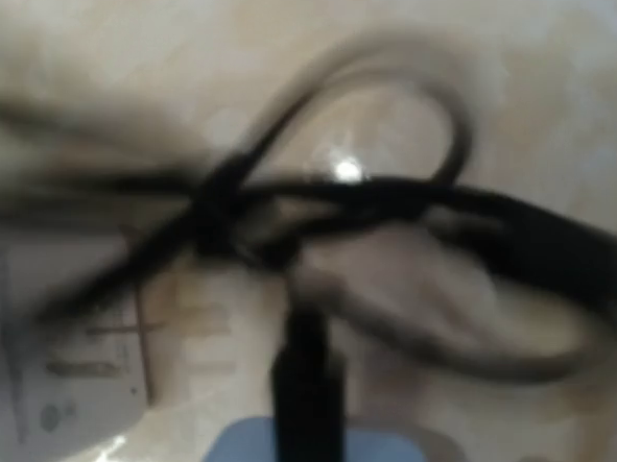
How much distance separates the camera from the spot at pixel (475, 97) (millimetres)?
114
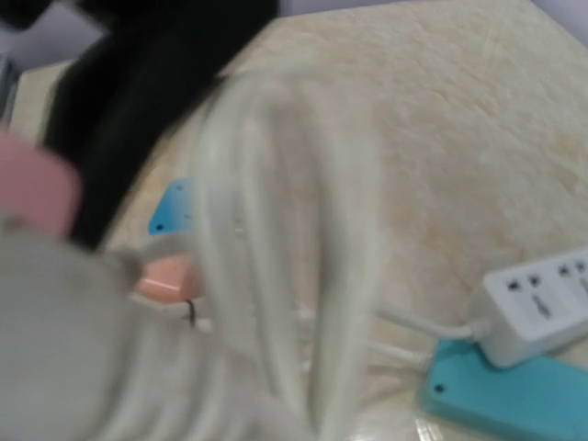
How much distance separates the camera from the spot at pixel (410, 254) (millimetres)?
349
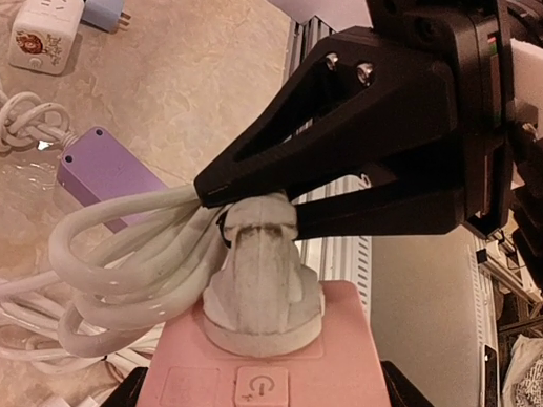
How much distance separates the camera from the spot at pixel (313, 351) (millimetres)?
89
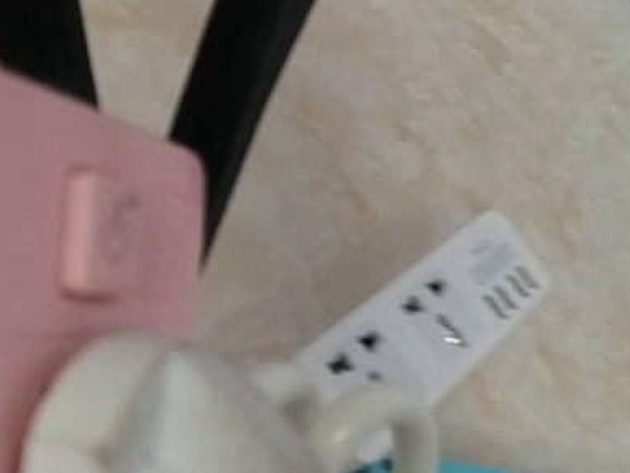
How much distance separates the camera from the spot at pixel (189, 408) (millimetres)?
73
